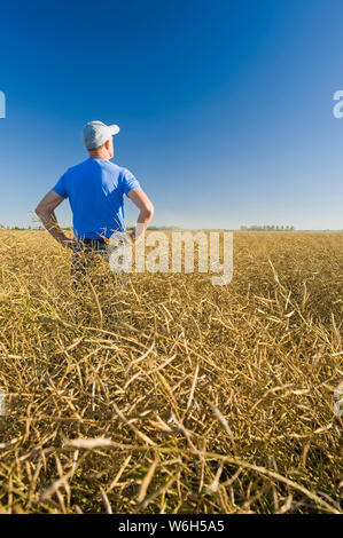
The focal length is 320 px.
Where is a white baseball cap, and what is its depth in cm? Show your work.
Position in the image: (98, 134)
Edge pixels: (83, 140), (118, 126)
Size in pixels = sqrt((118 - 83)**2 + (140 - 126)**2) = 38 px
Physical size ~ 26.6 cm
Depth = focal length * physical size / size in pixels = 320 * 26.6 / 38 = 224.0 cm
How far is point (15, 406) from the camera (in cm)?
104.2
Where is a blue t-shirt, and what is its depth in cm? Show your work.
Position in the image: (96, 197)
Edge pixels: (95, 238), (96, 159)
Size in pixels = sqrt((96 - 95)**2 + (238 - 159)**2) = 79 px
Physical size ~ 54.2 cm
Depth = focal length * physical size / size in pixels = 320 * 54.2 / 79 = 219.5 cm
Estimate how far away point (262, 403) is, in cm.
100.4
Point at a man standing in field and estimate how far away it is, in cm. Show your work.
Position in the image: (95, 198)
Edge pixels: (78, 271), (111, 125)
Size in pixels = sqrt((111 - 78)**2 + (271 - 125)**2) = 150 px
Physical size ~ 103.9 cm
Depth = focal length * physical size / size in pixels = 320 * 103.9 / 150 = 221.7 cm
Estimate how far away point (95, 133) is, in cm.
220.8
